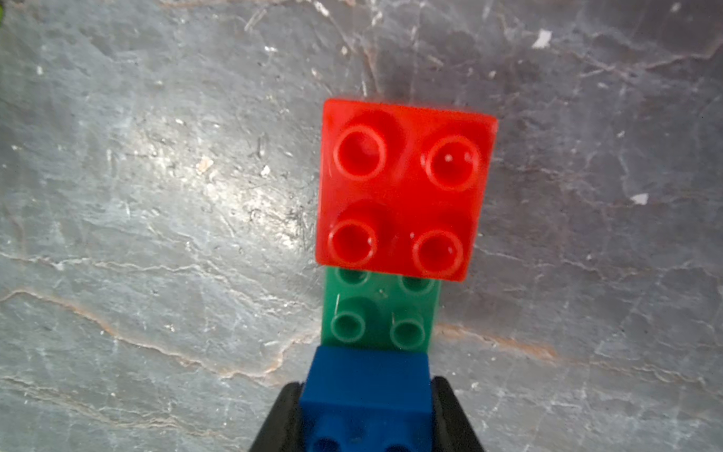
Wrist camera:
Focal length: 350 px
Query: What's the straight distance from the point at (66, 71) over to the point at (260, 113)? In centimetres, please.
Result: Roughly 5.8 centimetres
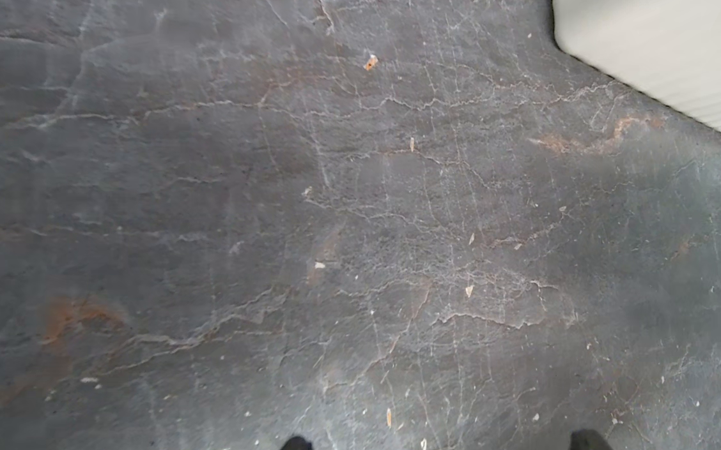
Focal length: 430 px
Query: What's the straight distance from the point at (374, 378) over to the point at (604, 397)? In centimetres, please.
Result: Roughly 15.9 centimetres
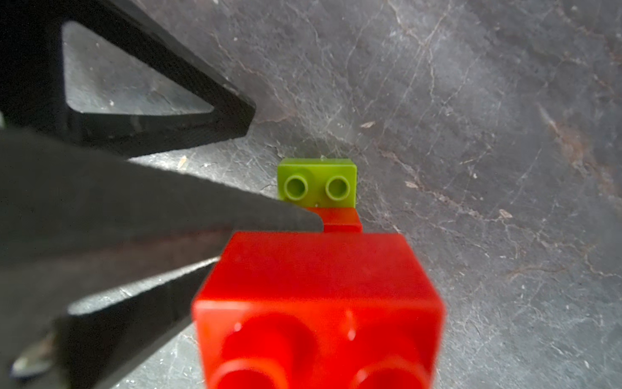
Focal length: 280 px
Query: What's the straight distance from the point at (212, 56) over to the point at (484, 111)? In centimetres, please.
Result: Roughly 12.1 centimetres
